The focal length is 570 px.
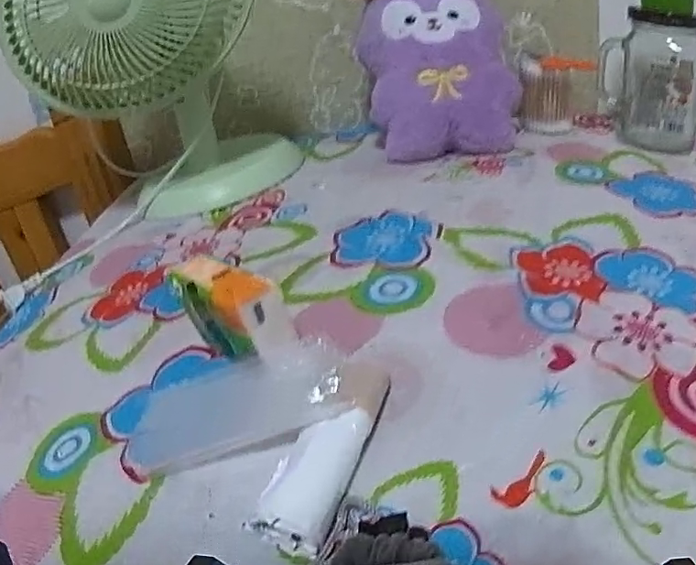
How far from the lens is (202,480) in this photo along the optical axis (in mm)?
232

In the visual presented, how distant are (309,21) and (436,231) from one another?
346 mm

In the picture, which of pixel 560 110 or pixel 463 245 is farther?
pixel 560 110

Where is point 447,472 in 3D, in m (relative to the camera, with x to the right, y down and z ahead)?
(0.038, 0.074, 0.210)

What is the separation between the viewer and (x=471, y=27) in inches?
19.14

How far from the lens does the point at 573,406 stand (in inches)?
8.86

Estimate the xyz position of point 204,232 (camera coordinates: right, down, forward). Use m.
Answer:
(-0.120, -0.045, 0.464)

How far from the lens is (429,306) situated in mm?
308

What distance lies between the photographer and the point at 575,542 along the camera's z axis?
0.170 m

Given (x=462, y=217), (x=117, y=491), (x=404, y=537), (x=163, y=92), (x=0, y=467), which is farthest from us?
(x=163, y=92)

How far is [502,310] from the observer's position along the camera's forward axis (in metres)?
0.294

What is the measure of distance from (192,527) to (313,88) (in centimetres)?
52.7

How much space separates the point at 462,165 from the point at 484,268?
18.5 centimetres

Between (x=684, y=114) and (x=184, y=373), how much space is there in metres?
0.468

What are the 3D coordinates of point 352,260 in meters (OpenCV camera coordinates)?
(0.002, -0.014, 0.369)

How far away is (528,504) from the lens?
18.8 centimetres

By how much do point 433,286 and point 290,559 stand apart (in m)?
0.183

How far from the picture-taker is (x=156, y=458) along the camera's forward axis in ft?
0.778

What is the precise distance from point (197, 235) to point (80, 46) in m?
0.191

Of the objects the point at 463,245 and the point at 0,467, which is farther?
the point at 463,245

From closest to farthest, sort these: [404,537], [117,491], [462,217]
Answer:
[404,537]
[117,491]
[462,217]

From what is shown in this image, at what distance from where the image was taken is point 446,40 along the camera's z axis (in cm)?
48.0
